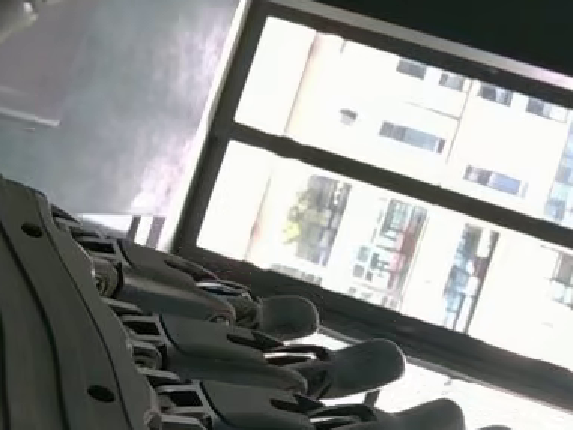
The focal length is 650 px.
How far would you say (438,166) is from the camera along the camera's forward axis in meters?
2.207

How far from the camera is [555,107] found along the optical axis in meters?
2.106

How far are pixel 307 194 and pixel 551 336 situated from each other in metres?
0.971

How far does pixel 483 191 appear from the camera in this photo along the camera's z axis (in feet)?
7.116

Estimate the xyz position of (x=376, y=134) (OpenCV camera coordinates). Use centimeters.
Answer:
(32.2, -28.3, 225.6)

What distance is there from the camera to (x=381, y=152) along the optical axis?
2253 millimetres

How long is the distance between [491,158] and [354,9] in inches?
71.23

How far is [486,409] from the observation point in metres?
2.170

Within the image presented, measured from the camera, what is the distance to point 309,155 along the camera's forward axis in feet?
7.528

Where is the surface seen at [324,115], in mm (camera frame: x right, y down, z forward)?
(140, -353, 2294)

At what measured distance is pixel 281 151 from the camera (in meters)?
2.305

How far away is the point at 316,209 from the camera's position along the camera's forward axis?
7.550 ft

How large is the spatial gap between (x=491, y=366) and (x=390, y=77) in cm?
105.0

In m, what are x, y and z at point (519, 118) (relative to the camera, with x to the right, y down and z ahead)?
(0.802, -0.334, 2.138)

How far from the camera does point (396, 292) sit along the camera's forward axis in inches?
87.97
